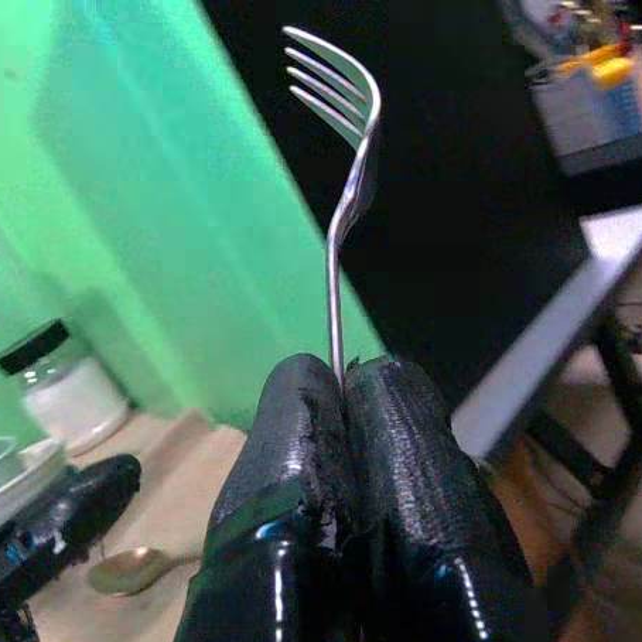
### For a two-finger grasp, how wide is the jar? (Unit: inches) Round it. Answer in JSON.
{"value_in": 4}

### What is the longest measurement of the jar? (Unit: inches) Round it. Answer in JSON.
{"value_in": 6}

### distance from camera to the jar? (Unit: inches) Round it. Answer in JSON.
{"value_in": 26}

